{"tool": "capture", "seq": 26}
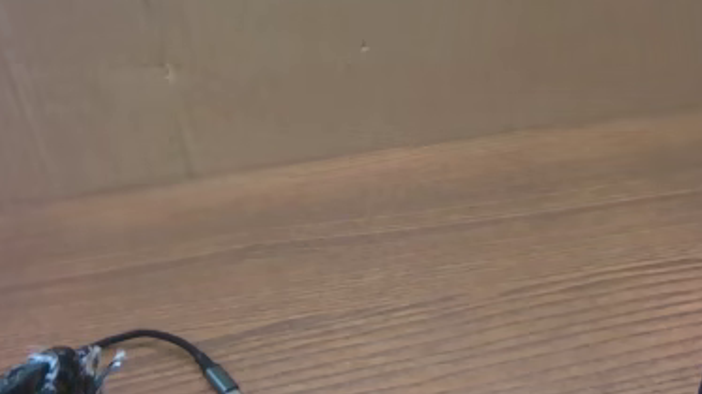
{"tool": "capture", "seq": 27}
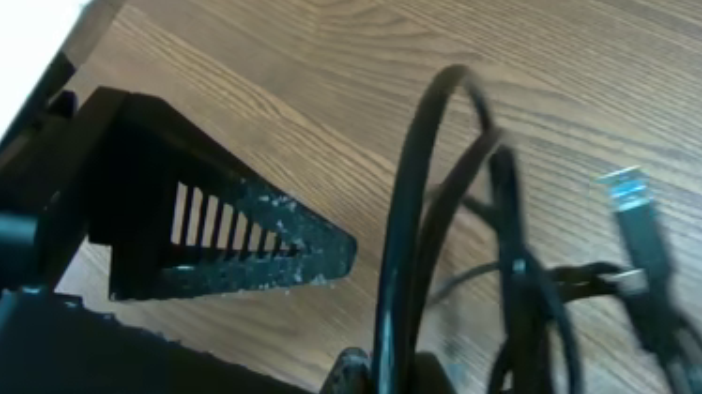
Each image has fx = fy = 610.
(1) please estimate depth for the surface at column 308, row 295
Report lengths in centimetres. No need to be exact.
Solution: roughly 54 centimetres
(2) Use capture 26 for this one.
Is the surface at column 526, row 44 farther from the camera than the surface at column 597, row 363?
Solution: yes
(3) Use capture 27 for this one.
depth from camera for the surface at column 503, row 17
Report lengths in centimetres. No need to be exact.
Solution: roughly 51 centimetres
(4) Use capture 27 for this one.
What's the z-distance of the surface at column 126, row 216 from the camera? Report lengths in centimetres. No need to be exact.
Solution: roughly 19 centimetres
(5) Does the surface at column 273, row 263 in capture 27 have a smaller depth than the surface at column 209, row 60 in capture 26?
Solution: yes
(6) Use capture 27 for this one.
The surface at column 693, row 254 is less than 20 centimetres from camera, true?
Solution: no
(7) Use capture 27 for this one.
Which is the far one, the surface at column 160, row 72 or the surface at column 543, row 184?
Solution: the surface at column 160, row 72
